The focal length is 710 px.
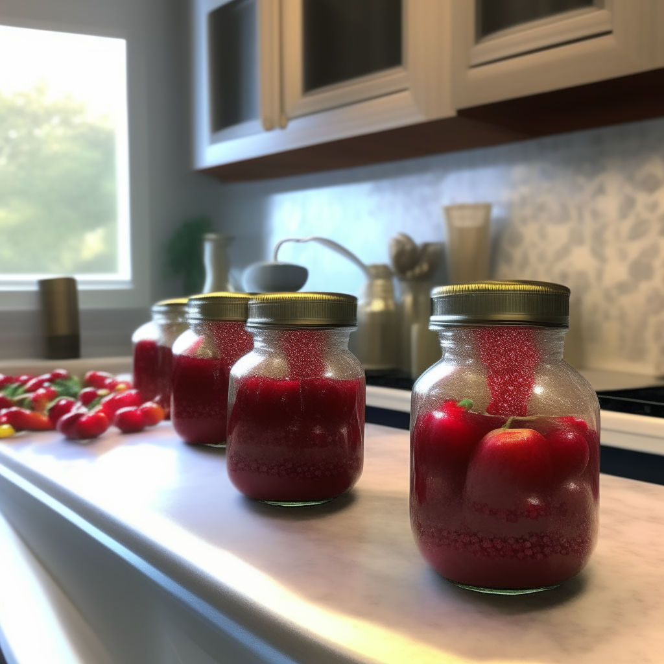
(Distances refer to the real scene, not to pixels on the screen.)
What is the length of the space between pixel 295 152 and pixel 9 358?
4.18 ft

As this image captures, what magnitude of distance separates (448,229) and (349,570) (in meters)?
1.43

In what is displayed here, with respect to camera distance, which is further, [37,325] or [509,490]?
[37,325]

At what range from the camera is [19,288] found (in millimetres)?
2578

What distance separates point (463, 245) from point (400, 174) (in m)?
0.46

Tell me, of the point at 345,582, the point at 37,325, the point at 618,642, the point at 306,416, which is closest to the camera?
the point at 618,642

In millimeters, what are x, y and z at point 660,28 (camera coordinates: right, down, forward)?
(533, -492, 1159)

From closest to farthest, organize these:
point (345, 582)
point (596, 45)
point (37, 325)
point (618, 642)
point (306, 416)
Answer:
1. point (618, 642)
2. point (345, 582)
3. point (306, 416)
4. point (596, 45)
5. point (37, 325)

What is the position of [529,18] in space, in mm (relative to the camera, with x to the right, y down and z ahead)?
(373, -592, 1349)

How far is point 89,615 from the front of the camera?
2.60 feet

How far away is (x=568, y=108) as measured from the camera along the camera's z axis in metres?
1.48

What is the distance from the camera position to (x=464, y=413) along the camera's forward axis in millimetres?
512

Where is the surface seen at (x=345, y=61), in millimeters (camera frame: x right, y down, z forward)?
(35, -680, 1800)

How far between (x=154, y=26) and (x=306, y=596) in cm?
271

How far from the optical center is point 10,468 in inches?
36.8

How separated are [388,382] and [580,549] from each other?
115 cm

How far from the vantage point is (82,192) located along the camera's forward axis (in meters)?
2.73

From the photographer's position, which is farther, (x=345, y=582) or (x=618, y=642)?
(x=345, y=582)

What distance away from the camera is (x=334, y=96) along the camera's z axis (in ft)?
5.97

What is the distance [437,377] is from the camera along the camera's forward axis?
0.55 metres

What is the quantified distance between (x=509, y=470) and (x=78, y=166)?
8.47 feet

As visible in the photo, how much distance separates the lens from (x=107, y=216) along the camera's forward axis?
9.11 feet

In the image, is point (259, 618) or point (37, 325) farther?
point (37, 325)
